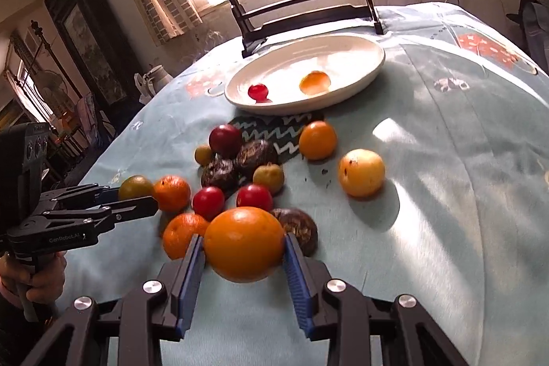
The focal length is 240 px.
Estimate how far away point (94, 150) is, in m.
1.827
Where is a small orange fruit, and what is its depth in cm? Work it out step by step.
Position in the image: (318, 138)
Edge pixels: (299, 140), (337, 140)
Apparent size = 337 − 299 = 38 px
True size ≈ 3.6 cm
Depth = focal length × true size / apparent size = 240 × 3.6 / 38 = 22.7 cm
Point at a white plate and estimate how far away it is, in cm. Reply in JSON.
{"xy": [352, 60], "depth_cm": 33.6}
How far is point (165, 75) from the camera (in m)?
1.115
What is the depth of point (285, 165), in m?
0.248
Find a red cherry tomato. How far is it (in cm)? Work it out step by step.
Position in the image: (253, 194)
Edge pixels: (237, 194), (272, 198)
Apparent size = √((272 − 237)² + (198 − 194)²) = 35 px
True size ≈ 2.9 cm
Depth = focal length × true size / apparent size = 240 × 2.9 / 35 = 19.9 cm
